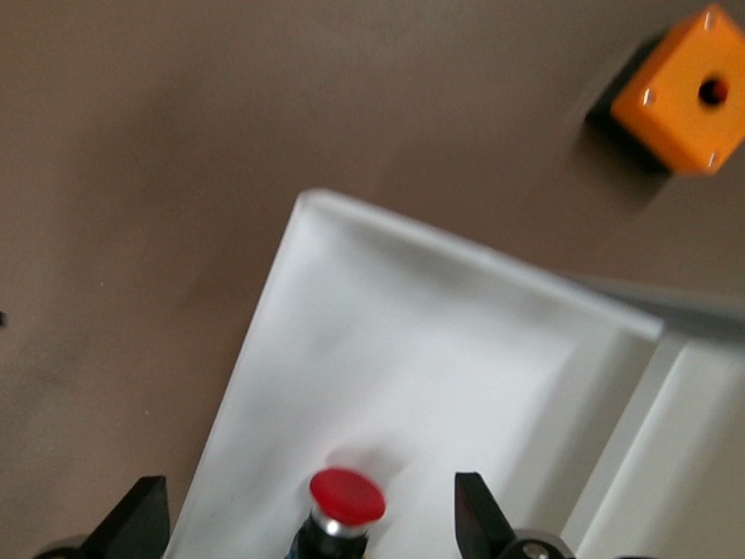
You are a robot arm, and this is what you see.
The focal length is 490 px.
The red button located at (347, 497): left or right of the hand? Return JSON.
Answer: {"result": "right"}
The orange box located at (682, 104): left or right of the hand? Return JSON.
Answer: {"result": "right"}
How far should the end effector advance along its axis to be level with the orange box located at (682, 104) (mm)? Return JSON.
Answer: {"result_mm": 179}
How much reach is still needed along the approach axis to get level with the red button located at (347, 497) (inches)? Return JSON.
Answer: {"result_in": 4.5}
